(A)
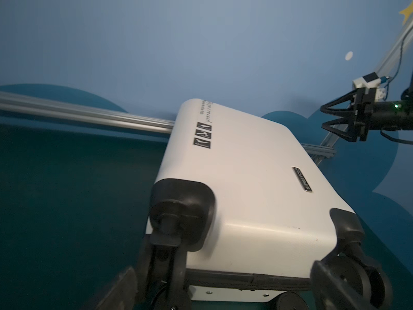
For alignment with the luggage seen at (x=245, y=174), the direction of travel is right.
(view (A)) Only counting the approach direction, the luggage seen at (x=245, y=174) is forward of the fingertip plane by 145 millimeters.
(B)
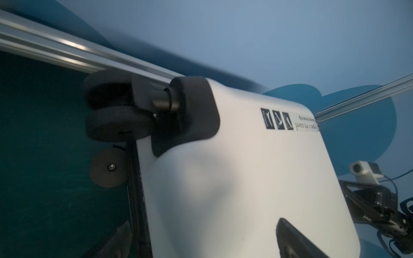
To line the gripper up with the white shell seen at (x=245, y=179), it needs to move 42 millimeters right.
